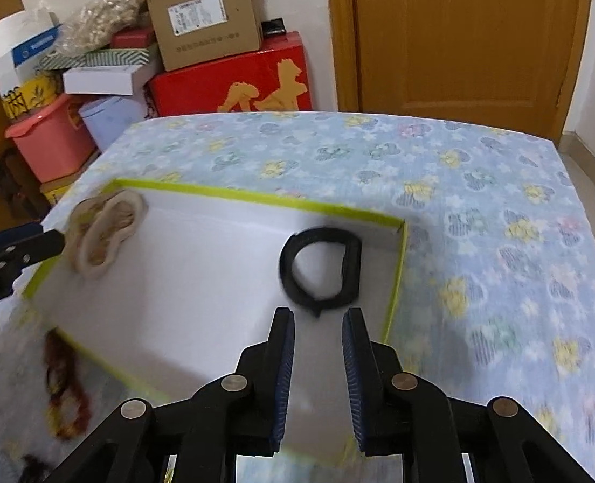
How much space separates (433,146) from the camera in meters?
0.305

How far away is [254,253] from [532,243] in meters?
0.216

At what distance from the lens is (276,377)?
8.2cm

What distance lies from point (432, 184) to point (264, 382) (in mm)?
242

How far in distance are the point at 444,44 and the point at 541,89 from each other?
438mm

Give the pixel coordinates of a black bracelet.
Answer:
(321, 273)

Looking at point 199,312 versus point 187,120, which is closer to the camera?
point 199,312

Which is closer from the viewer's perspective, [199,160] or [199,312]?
[199,312]

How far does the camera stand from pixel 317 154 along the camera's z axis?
12.54 inches

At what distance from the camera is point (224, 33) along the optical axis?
651mm

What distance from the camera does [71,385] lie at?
0.596ft

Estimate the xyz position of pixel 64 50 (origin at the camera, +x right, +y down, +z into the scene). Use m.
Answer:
(-0.549, -0.435, 0.530)

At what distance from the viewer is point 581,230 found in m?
0.207

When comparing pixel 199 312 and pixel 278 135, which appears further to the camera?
pixel 278 135

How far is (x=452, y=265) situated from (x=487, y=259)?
1.12 inches

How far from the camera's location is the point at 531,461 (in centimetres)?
4.6

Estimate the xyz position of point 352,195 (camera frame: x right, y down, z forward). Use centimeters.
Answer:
(4.6, -3.9, 27.3)

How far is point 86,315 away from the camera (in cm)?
22.6
